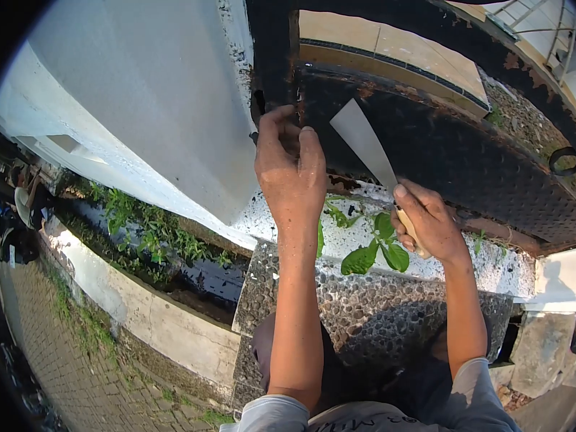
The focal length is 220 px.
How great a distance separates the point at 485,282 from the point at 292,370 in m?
0.556

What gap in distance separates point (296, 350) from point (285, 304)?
63 mm

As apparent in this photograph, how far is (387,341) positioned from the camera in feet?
1.571

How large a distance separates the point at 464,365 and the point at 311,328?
0.854ft

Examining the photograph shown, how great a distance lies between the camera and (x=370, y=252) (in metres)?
0.360

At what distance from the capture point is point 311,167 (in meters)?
0.189

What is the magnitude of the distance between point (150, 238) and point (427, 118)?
1712 millimetres

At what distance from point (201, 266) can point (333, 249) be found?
59.59 inches

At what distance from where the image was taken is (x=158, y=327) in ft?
3.661

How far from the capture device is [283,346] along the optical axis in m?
0.229

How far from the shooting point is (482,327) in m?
0.198

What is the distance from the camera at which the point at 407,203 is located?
0.204 m

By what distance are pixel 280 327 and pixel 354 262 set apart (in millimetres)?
181

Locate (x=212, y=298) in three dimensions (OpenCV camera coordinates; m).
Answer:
(-0.603, 0.636, 1.576)

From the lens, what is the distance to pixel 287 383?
8.74 inches

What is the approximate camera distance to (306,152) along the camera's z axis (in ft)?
0.624

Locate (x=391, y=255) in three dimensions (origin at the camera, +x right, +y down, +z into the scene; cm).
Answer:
(17.8, 6.7, 34.8)

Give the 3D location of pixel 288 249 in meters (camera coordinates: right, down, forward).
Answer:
(0.001, 0.031, 0.207)
